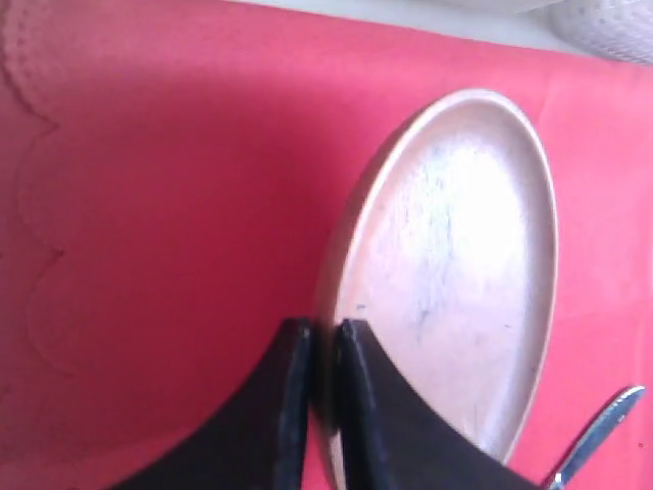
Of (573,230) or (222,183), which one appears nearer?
(222,183)

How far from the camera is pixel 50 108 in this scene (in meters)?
0.14

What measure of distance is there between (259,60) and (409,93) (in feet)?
0.23

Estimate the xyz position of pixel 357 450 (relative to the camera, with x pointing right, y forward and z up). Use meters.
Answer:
(0.004, 0.067, -0.030)

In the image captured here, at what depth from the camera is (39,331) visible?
13.7cm

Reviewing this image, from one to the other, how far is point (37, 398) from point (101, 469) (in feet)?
0.09

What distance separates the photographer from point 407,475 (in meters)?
0.06

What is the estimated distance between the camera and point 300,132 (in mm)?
180

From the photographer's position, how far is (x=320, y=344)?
0.342ft

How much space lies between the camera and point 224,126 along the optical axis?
16.4 centimetres

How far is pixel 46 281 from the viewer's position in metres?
0.14

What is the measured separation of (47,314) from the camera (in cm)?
13.8

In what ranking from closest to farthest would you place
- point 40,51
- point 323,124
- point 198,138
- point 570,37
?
point 40,51
point 198,138
point 323,124
point 570,37

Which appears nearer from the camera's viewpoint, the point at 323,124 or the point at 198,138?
the point at 198,138

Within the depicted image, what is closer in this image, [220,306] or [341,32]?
[220,306]

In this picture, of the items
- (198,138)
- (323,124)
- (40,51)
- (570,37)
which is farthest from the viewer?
(570,37)

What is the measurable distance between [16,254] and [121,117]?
4.6 cm

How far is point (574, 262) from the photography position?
0.970 ft

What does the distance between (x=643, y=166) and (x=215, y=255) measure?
1.008ft

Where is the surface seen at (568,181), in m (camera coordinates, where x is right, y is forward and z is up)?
(0.138, 0.287, 0.023)

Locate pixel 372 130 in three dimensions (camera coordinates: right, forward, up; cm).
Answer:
(1.9, 19.8, 3.6)

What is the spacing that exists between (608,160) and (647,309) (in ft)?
0.38

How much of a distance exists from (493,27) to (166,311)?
19.7cm
